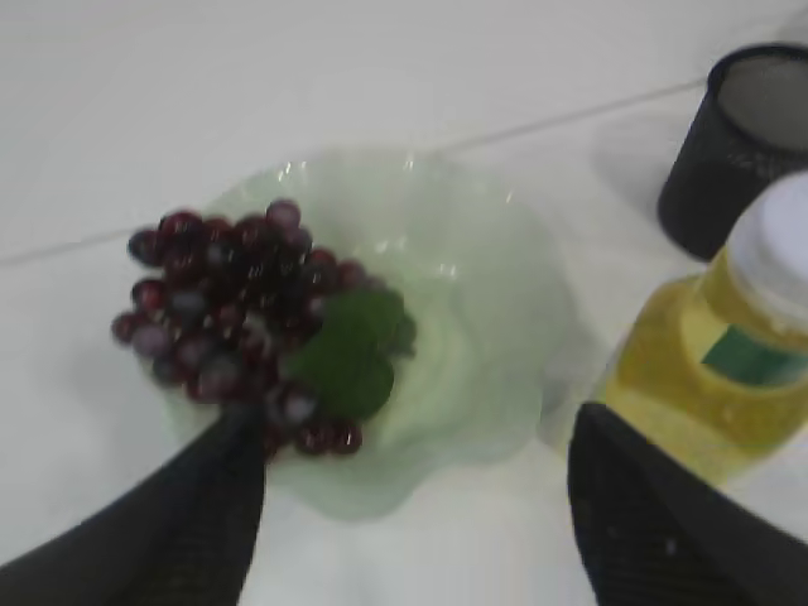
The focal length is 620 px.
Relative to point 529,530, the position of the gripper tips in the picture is higher.
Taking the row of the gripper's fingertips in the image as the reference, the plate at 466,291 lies above it.
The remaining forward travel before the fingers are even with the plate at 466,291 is 24 cm.
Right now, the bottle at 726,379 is 12 cm from the gripper tips.
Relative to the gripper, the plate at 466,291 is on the right.
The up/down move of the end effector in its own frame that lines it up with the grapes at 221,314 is 5 cm down.
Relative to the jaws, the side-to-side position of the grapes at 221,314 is 9 cm to the left.
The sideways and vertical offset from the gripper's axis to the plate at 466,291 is 3 cm to the right and 6 cm down.
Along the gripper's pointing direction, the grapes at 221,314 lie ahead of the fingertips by 17 cm.
